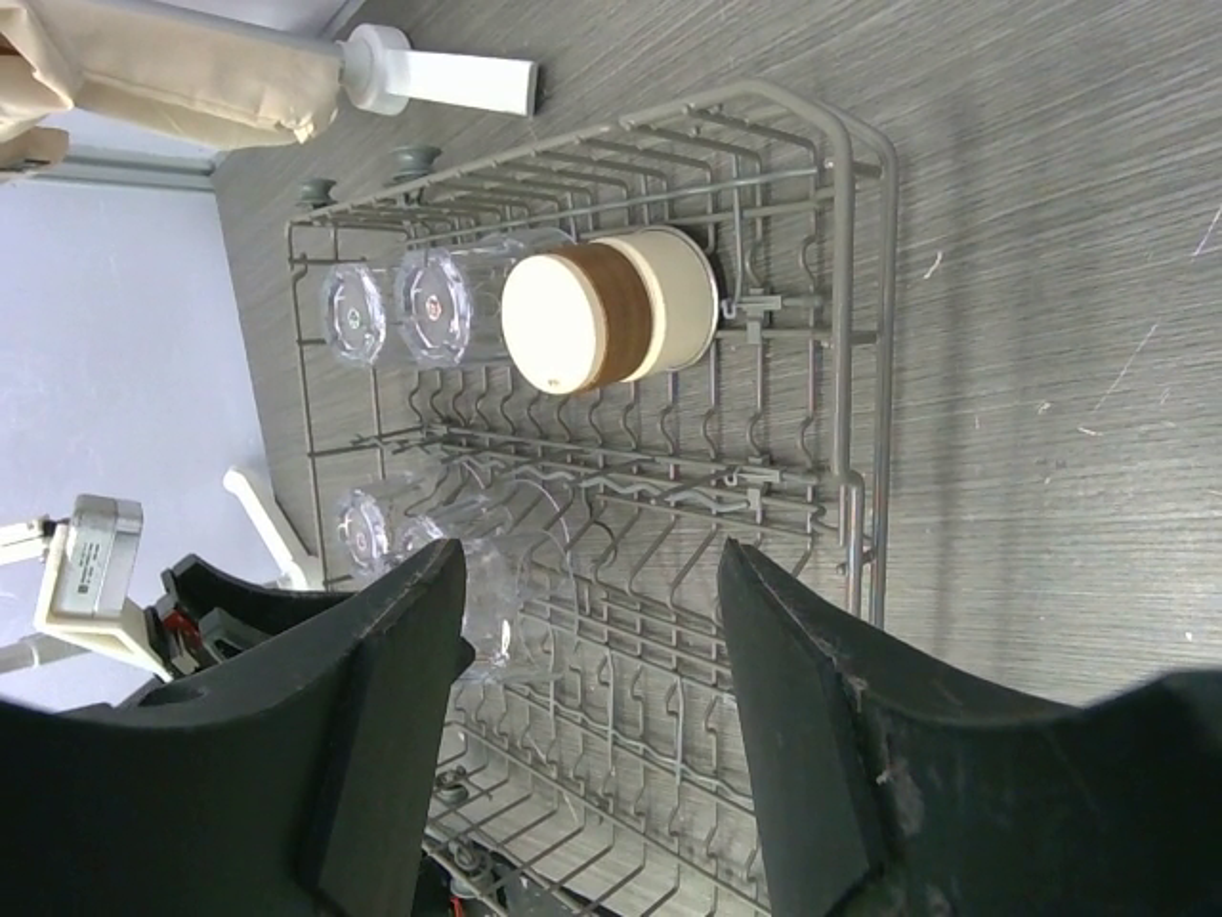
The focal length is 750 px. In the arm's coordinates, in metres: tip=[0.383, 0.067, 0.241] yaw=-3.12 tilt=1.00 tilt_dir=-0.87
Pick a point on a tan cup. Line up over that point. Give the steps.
Tan cup: at (608, 316)
Spot straight below the gripper: (981, 448)
Gap right in the image ≈ -0.129 m
Gap up in the image ≈ 0.055 m
Image right, in the arm's axes = (cos(yaw), sin(yaw)) = (cos(-3.12), sin(-3.12)) = (-1.000, -0.022)
Image up, in the arm's axes = (-sin(yaw), cos(yaw)) = (0.022, -1.000)
Move = gap right · image right + gap up · image up = -0.129 · (-1.000, -0.022) + 0.055 · (0.022, -1.000) = (0.130, -0.052) m
New position = tip + move = (0.383, 0.067) + (0.130, -0.052) = (0.513, 0.015) m
Length of the move = √(0.130² + (-0.052)²) = 0.140 m
Lined up already (within 0.02 m)? 0.140 ≥ 0.02, so no
